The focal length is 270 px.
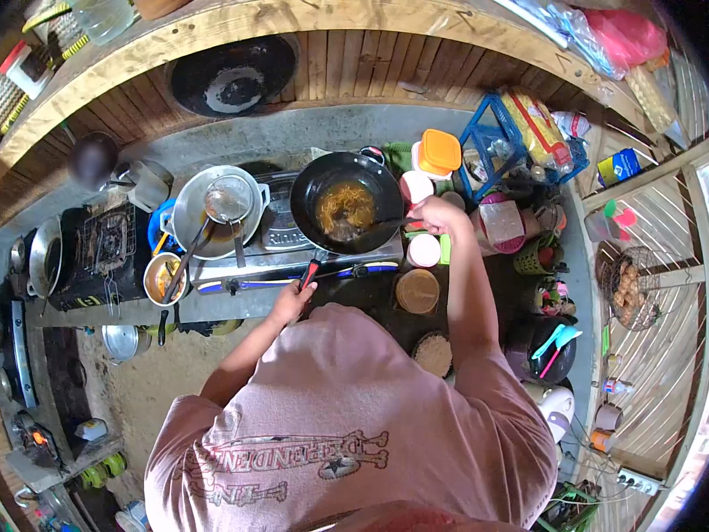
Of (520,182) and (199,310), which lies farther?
(520,182)

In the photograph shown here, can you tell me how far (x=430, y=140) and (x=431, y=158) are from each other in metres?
0.071

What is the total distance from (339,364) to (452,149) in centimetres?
86.5

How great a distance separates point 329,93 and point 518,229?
0.769 meters

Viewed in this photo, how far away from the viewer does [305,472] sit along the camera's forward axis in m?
0.184

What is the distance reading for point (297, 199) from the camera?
2.371 ft

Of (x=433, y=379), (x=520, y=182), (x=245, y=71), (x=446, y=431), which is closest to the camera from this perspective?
(x=446, y=431)

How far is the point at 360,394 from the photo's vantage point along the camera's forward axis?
0.944 ft

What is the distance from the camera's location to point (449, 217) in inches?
20.31

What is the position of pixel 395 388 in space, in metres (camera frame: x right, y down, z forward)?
(0.051, 0.145, 0.300)

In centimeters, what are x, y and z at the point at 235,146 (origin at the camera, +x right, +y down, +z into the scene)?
(-42.2, -43.9, 84.8)

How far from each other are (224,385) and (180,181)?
2.982 feet

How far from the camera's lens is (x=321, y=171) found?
74.3cm

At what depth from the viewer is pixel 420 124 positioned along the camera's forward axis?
2.914 feet

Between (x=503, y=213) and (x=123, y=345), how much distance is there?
2.113 m

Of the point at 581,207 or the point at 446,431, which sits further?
the point at 581,207

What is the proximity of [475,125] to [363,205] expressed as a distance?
0.550 metres

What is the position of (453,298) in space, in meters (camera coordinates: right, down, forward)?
(0.191, 0.061, 0.498)

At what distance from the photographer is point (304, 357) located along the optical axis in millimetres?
369

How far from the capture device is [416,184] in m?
0.927

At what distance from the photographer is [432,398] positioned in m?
0.281

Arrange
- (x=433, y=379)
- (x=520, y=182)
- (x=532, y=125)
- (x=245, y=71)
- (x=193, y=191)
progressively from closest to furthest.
(x=433, y=379), (x=245, y=71), (x=532, y=125), (x=193, y=191), (x=520, y=182)
